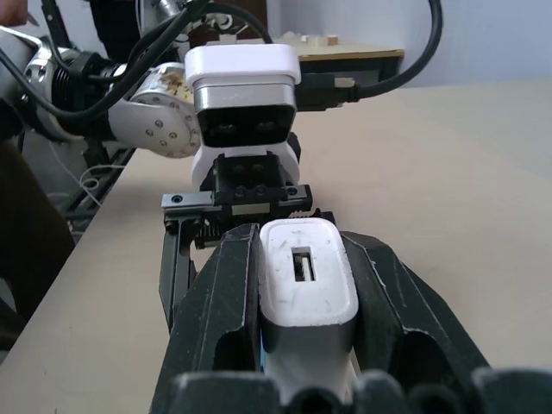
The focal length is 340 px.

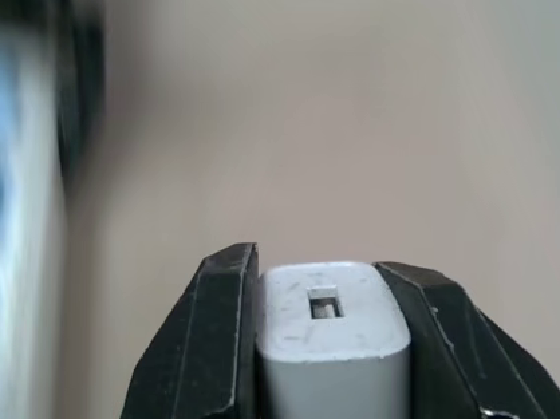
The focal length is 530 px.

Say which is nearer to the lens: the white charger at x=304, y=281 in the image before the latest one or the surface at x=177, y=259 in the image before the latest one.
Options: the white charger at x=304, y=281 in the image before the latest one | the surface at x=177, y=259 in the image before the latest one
the white charger at x=304, y=281 in the image before the latest one
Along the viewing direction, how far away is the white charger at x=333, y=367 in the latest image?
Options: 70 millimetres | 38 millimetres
70 millimetres
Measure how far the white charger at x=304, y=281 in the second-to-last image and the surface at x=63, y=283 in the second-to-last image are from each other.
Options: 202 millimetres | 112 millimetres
202 millimetres
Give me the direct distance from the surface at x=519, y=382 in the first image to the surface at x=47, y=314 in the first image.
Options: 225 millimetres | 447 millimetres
225 millimetres
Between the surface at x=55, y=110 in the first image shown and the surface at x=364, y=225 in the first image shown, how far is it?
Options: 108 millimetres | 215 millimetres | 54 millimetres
215 millimetres
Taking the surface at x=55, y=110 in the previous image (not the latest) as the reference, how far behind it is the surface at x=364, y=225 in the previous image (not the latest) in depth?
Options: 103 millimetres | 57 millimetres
57 millimetres
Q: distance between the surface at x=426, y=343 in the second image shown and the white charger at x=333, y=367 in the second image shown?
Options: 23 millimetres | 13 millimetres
13 millimetres
